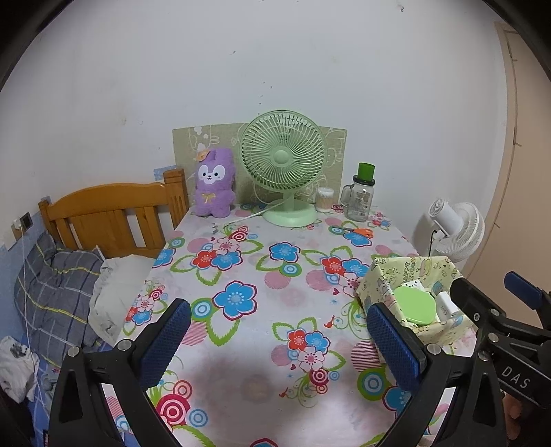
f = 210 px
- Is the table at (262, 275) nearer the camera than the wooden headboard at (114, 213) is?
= yes
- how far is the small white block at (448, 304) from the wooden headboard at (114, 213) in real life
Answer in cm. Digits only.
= 109.3
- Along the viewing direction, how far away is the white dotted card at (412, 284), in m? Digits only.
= 0.337
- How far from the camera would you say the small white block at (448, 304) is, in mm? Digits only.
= 289
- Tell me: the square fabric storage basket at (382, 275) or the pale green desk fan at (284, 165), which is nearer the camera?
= square fabric storage basket
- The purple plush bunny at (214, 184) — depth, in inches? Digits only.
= 24.0
